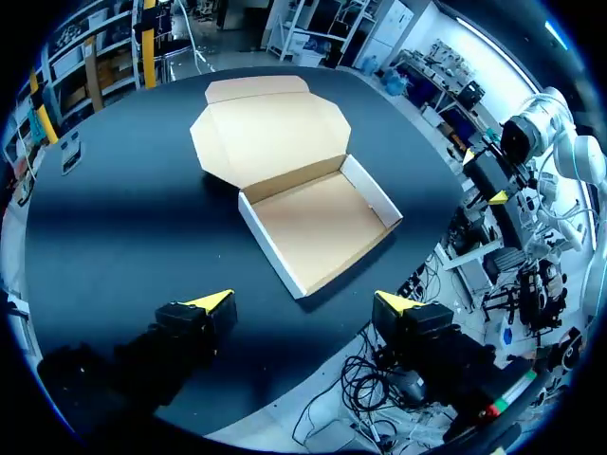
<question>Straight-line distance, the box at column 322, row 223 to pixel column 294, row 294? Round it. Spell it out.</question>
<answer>four inches</answer>
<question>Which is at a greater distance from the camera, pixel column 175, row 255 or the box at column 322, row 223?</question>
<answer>the box at column 322, row 223</answer>
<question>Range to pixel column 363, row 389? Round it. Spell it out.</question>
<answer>twenty-eight inches</answer>
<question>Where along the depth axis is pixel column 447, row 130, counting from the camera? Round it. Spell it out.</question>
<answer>one hundred fifteen inches</answer>
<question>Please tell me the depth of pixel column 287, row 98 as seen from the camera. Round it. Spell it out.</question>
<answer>eleven inches</answer>
